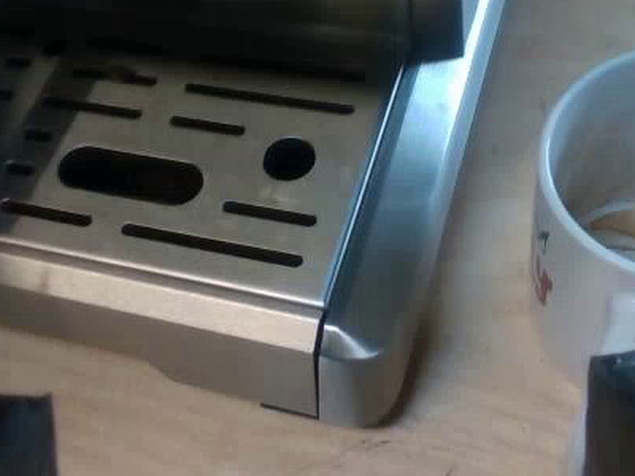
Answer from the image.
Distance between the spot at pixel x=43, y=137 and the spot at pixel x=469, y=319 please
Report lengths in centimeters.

17.7 cm

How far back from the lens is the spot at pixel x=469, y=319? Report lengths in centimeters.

37.1 cm

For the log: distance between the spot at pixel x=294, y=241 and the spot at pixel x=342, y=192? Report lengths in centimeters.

2.5 cm

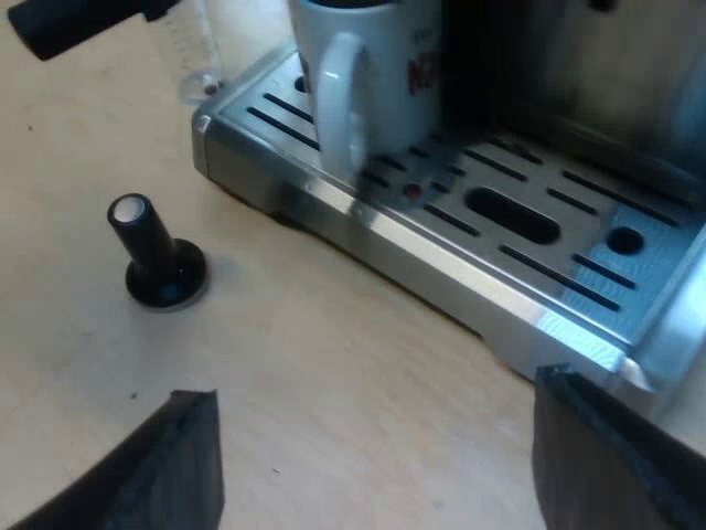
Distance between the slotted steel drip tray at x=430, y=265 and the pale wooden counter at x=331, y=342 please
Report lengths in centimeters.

7.9 cm

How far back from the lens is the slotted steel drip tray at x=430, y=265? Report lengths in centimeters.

35.9 cm

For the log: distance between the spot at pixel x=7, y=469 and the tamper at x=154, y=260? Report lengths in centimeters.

13.7 cm

